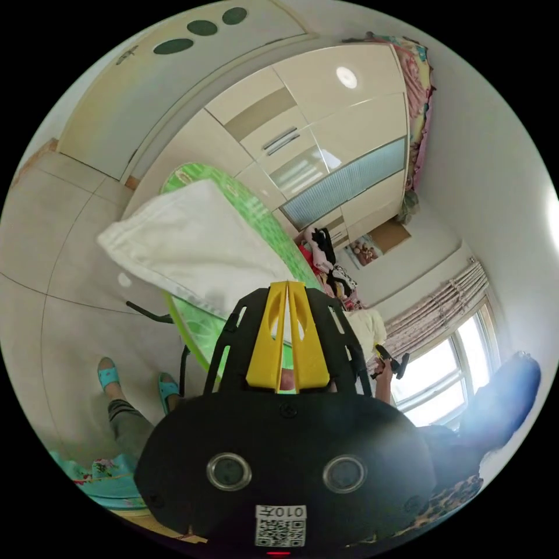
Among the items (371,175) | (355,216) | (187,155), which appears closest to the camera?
(187,155)

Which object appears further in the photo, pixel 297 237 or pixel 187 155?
pixel 297 237

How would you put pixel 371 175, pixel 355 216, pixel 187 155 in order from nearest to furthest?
pixel 187 155 → pixel 371 175 → pixel 355 216

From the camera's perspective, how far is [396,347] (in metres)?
1.892

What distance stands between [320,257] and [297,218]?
1.516ft

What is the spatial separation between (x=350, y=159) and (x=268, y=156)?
2.450ft

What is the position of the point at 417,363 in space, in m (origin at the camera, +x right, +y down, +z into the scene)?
(2.302, 1.324, 2.006)

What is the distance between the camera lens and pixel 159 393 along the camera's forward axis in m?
0.649

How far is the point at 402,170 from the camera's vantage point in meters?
1.307

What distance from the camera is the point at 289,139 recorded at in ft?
2.597

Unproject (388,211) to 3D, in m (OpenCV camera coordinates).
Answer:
(1.620, -1.118, 2.011)

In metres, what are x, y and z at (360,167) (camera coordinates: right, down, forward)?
(0.730, -1.085, 1.182)

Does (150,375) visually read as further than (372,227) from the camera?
No

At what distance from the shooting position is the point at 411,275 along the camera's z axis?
2.130 m

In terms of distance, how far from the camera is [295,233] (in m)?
1.741

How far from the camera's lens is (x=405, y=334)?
6.022ft

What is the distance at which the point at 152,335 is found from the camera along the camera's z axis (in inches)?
31.03

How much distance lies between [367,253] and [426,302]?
4.100ft

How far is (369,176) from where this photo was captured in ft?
4.277

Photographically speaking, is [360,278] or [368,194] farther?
[360,278]

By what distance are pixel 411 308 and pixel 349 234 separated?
146.6cm

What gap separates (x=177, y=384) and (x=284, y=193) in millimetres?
1567

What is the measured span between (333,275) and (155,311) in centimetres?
208.5
